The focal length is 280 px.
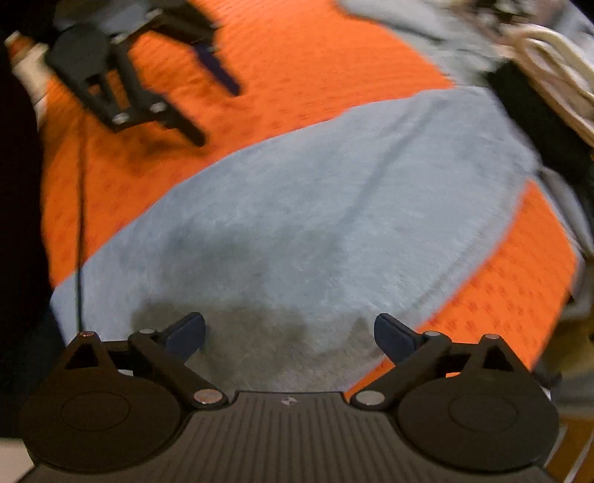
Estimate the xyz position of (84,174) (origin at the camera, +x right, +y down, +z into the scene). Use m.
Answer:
(-0.188, -0.070, 0.192)

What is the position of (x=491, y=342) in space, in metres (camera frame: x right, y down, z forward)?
(0.072, 0.033, 0.077)

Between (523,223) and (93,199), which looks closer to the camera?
(93,199)

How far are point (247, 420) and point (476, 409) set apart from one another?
5.0cm

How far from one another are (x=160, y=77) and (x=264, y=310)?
27.6 cm

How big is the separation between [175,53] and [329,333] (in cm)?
35.6

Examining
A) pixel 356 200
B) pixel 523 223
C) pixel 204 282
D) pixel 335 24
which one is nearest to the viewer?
pixel 204 282

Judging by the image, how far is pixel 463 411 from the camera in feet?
0.14

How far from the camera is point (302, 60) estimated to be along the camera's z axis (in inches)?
10.64

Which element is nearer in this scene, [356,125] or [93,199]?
[93,199]

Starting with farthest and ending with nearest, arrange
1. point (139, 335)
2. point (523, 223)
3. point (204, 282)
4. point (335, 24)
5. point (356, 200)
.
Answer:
point (335, 24) > point (523, 223) > point (356, 200) > point (204, 282) > point (139, 335)

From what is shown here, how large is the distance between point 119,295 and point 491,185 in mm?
343

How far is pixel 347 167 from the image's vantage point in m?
0.21

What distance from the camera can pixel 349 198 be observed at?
202 mm

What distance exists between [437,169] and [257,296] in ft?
0.64

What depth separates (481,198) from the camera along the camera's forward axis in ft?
0.72

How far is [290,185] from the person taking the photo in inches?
7.87

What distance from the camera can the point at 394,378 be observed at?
2.54 inches

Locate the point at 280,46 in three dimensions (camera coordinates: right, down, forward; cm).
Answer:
(-1.4, -25.6, 27.8)

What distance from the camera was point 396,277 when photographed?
187 millimetres

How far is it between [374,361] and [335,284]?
0.191ft

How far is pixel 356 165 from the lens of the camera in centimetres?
21.1

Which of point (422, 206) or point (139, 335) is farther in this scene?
point (422, 206)
